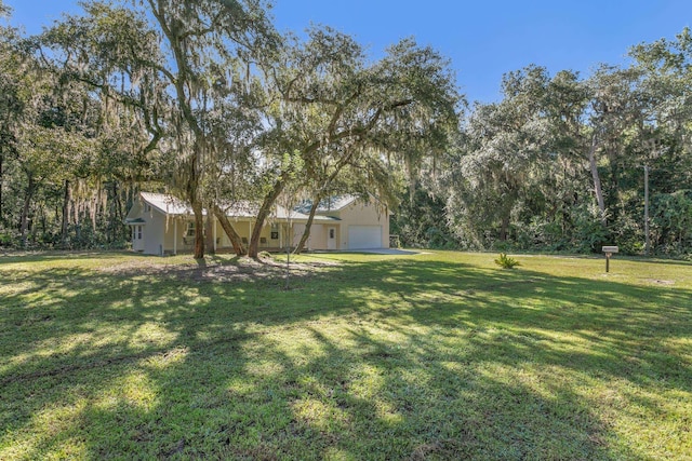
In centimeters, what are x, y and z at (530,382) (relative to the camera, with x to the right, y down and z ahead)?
(150, 124, 294)

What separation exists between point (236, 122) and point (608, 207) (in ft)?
66.1

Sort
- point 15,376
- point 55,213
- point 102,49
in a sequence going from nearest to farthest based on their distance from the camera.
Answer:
point 15,376 < point 102,49 < point 55,213

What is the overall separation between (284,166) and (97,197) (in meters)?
7.82

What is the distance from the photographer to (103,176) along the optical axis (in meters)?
10.7

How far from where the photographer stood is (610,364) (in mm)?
3365

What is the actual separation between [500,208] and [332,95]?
52.1ft

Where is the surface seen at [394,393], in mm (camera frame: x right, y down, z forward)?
(364, 1236, 2744)

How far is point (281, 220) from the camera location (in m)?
19.5

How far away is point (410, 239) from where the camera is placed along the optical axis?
29.5 meters

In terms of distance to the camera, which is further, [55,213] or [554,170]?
[55,213]

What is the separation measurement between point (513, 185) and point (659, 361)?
20.8 meters

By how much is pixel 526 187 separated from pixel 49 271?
75.1 ft

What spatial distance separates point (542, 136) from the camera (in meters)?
18.6

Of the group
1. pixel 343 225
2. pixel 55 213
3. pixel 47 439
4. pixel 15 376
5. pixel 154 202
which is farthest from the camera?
pixel 55 213

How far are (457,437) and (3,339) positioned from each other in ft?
15.7

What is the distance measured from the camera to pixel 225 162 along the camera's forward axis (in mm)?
10406

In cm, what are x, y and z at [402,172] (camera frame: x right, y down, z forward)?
(216, -222, 1381)

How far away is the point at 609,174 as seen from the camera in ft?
66.6

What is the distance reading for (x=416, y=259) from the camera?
51.1ft

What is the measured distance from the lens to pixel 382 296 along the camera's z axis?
6.94 m

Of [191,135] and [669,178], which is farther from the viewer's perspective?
[669,178]

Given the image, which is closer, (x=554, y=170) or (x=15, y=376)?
(x=15, y=376)
